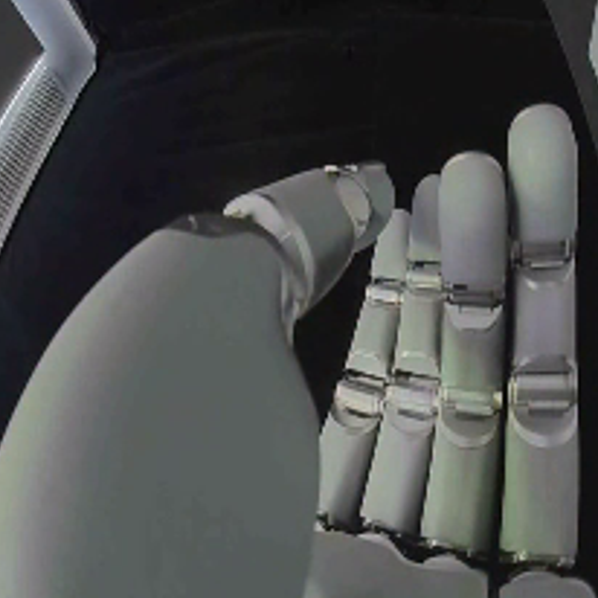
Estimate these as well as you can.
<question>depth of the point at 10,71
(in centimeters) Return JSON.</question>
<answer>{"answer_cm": 147.1}</answer>
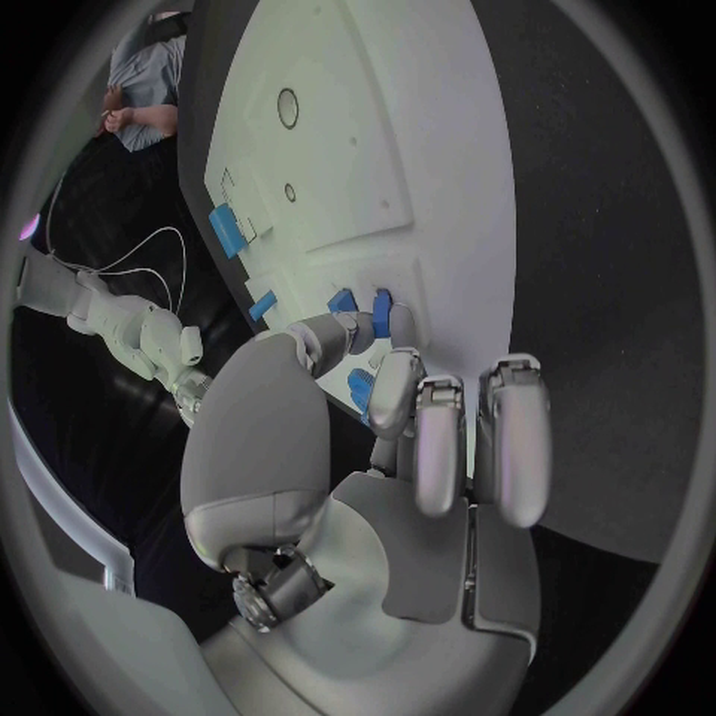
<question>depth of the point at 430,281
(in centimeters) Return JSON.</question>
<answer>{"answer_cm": 10.9}</answer>
